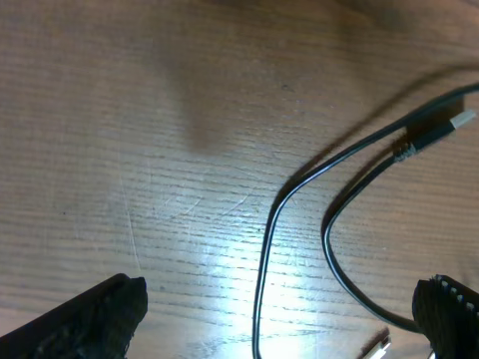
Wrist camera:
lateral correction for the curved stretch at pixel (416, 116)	right
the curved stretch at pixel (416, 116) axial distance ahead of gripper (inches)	3.8
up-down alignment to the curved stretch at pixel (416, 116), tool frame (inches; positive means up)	1.1
